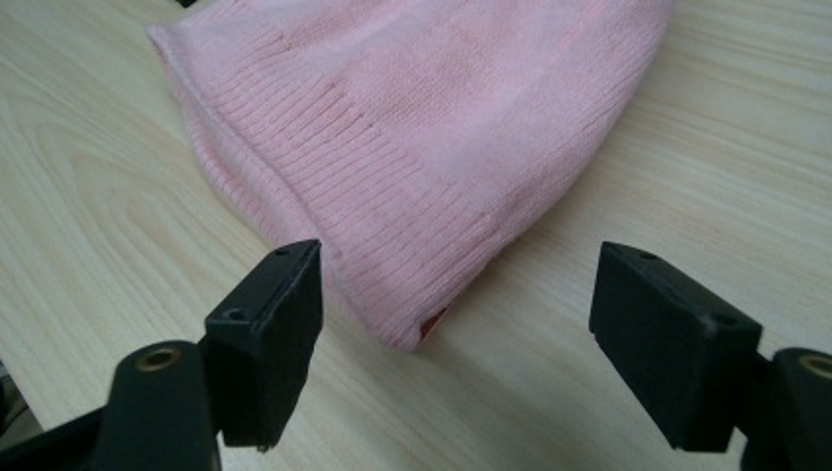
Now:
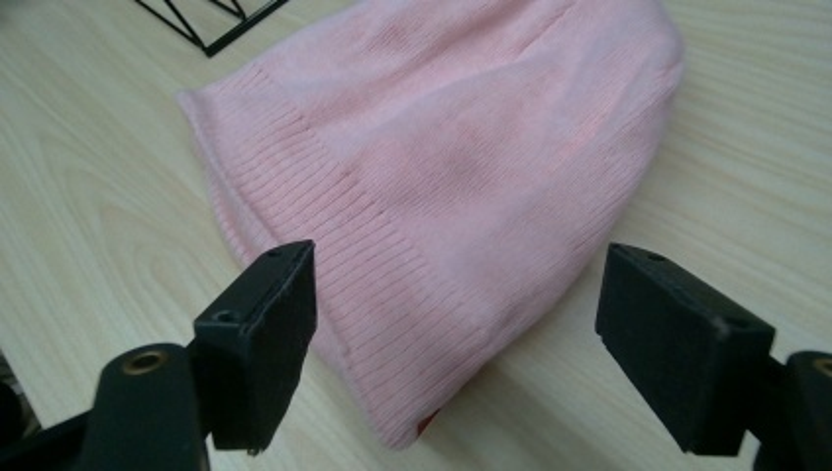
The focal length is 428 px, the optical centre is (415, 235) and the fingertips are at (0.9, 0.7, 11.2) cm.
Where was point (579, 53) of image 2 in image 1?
out of view
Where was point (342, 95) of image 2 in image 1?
[324, 13]
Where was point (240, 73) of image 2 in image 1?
[215, 5]
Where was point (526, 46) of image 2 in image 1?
out of view
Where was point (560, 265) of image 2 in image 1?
[569, 145]
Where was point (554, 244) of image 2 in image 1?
[561, 126]
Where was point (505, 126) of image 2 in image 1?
[499, 25]
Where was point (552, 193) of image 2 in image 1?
[556, 78]
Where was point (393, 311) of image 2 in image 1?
[388, 213]
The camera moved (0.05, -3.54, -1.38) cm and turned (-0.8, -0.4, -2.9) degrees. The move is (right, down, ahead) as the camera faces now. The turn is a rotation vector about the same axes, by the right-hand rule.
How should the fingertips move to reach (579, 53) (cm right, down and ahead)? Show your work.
Same point in image 1: out of view, so can't triangulate
Estimated depth ≈ 17.5 cm
Right of the camera = (x − centre x) × depth ÷ focal length = (579 − 415) × 17.5 ÷ 428 = 6.7 cm
Down from the camera = (y − centre y) × depth ÷ focal length = (53 − 235) × 17.5 ÷ 428 = -7.4 cm
From the fingertips = (right, down, depth) − fingertips = (6.7, -7.4, 17.5) − (0.9, 0.7, 11.2) = (5.8, -8.1, 6.3) cm
Is that point where the fingertips would close? no
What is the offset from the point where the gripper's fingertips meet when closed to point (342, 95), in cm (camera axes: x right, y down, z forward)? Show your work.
Same point in image 1: (324, 13)
Lens distortion: small
Corrected for the turn = (324, 13) rotated by (0.8, 0.4, 2.9) degrees = (338, 1)
Shift in y = 1 − 95 = -94 px
Pixels from centre = 1 − 235 = -234 px
Depth = (focal length × move down − pixels from centre × move ahead) ÷ shift = (428 × (-3.54) − (-234) × (-1.38)) ÷ (-94) = (-1515.12 − 322.92) ÷ (-94) = -1838.04 ÷ (-94) = 19.6 cm
Right of the camera = (x − centre x) × depth ÷ focal length = (342 − 415) × 19.6 ÷ 428 = -3.3 cm
Down from the camera = (y − centre y) × depth ÷ focal length = (95 − 235) × 19.6 ÷ 428 = -6.4 cm
From the fingertips = (right, down, depth) − fingertips = (-3.3, -6.4, 19.6) − (0.9, 0.7, 11.2) = (-4.2, -7.1, 8.4) cm
Is that point where the fingertips would close? no
